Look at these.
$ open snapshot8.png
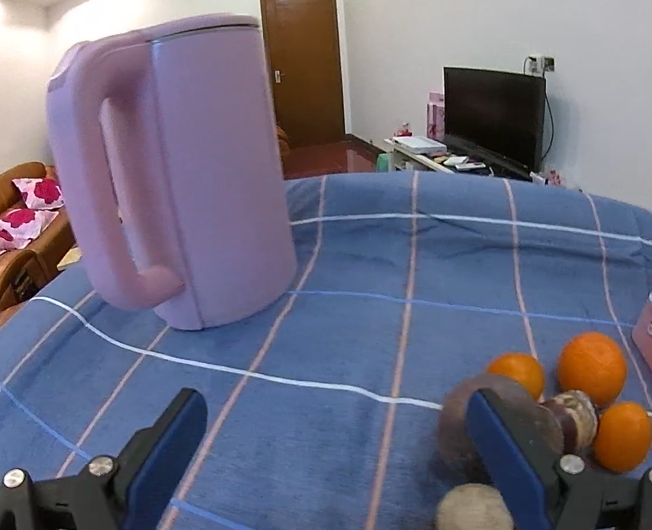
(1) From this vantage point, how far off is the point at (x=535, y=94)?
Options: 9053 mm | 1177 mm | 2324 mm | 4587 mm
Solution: 1177 mm
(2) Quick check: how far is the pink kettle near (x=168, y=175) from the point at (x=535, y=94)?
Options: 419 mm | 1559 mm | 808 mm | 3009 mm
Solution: 1559 mm
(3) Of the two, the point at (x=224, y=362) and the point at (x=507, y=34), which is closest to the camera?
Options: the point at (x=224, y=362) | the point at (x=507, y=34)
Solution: the point at (x=224, y=362)
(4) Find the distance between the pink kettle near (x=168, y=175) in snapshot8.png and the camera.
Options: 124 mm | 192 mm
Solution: 192 mm
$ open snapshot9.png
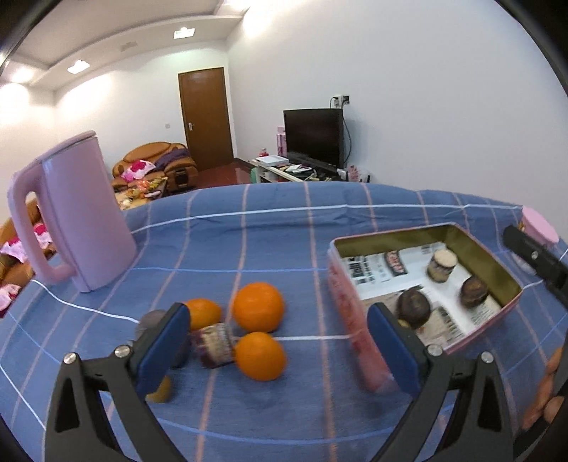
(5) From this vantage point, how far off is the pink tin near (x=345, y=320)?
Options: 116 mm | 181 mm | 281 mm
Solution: 181 mm
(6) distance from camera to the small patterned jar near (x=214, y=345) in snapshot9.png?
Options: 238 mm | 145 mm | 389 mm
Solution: 145 mm
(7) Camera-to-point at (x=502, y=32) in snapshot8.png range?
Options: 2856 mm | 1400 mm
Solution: 1400 mm
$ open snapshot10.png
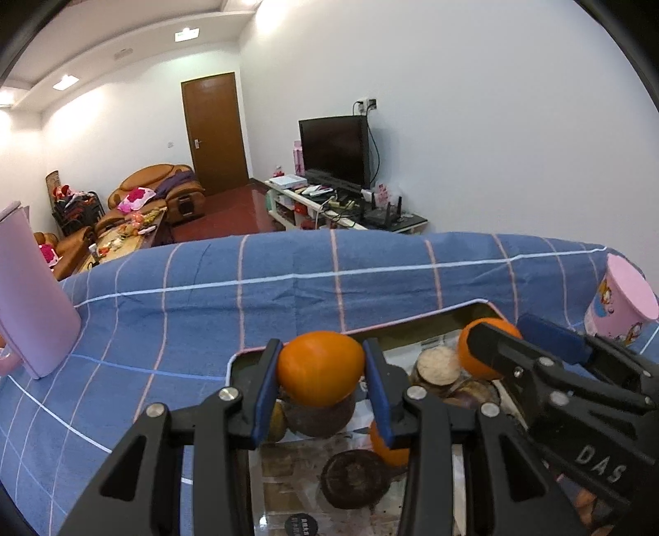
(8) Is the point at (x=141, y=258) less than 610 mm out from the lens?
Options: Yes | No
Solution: Yes
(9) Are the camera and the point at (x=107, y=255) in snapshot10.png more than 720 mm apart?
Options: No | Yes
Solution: Yes
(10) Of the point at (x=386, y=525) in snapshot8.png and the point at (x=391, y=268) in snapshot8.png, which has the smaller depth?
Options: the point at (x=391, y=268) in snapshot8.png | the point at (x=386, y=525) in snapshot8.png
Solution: the point at (x=386, y=525) in snapshot8.png
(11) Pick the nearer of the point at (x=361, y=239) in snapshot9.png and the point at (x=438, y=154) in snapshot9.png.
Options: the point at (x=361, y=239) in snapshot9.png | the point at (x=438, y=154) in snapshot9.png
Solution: the point at (x=361, y=239) in snapshot9.png
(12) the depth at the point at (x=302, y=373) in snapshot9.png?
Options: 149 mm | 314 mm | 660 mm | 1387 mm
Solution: 149 mm
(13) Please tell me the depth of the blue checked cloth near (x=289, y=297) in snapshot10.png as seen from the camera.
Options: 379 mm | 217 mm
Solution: 217 mm
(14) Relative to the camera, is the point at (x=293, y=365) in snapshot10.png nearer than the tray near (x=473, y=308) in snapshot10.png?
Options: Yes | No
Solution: Yes
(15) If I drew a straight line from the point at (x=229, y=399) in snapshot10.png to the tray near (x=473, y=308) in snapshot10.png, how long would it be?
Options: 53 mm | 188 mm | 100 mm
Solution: 188 mm
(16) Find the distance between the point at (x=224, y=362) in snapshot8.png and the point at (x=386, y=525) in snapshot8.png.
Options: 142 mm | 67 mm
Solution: 142 mm
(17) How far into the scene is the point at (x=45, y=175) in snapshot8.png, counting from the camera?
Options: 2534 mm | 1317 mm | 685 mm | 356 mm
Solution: 2534 mm
